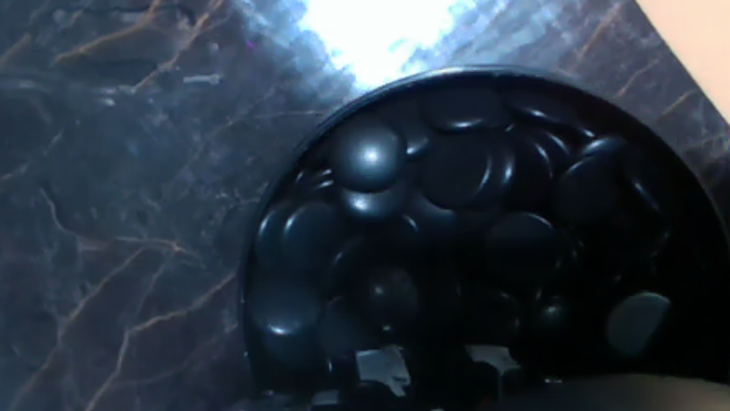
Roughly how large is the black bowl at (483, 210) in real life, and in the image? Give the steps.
Physical size ≈ 12.4 cm
Opposite edges: (249, 235), (718, 220)
Size in pixels = sqrt((718 - 249)^2 + (235 - 220)^2) = 469 px
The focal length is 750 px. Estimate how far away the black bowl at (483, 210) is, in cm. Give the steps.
Depth = focal length * physical size / size in pixels = 750 * 12.4 / 469 = 19.8 cm
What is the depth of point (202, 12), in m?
0.249
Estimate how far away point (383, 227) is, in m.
0.206
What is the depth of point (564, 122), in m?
0.196
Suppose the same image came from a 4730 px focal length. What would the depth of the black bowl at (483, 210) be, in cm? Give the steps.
Depth = focal length * physical size / size in pixels = 4730 * 12.4 / 469 = 125.1 cm
